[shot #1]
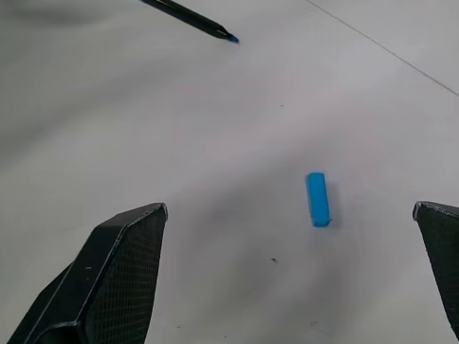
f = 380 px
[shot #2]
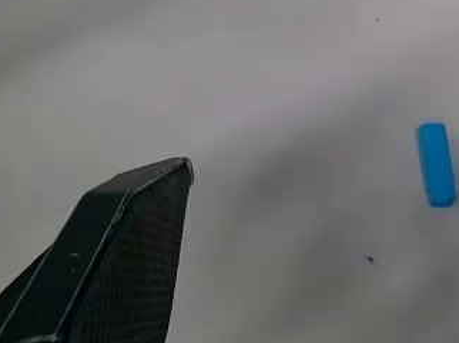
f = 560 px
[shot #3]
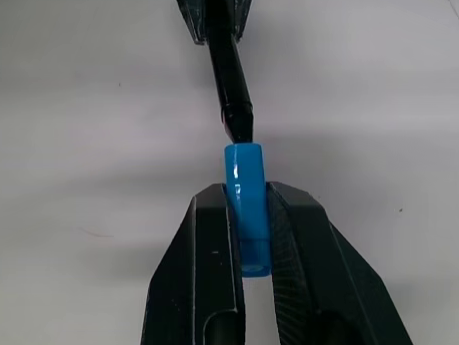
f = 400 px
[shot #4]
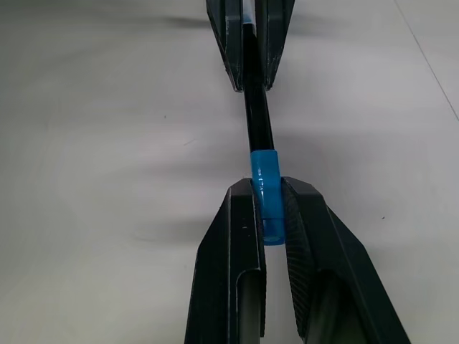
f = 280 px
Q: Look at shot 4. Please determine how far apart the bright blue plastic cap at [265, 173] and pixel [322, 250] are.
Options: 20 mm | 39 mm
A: 39 mm
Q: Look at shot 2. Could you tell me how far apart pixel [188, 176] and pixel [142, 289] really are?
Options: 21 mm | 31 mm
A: 31 mm
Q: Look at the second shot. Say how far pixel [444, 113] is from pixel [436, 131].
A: 17 mm.
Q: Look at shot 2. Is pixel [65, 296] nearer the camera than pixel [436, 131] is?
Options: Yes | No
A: Yes
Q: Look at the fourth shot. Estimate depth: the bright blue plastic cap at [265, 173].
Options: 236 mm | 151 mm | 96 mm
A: 96 mm
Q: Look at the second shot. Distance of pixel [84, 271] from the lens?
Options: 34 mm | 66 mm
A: 66 mm
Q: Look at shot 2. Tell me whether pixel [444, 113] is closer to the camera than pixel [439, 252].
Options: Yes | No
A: No
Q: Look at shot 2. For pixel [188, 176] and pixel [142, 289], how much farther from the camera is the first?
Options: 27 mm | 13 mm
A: 27 mm
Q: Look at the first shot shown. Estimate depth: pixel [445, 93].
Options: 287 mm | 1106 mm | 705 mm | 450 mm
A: 287 mm
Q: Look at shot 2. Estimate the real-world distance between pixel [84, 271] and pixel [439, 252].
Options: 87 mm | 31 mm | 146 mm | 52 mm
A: 146 mm
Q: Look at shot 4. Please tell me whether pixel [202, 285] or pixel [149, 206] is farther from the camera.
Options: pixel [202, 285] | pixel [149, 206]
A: pixel [149, 206]
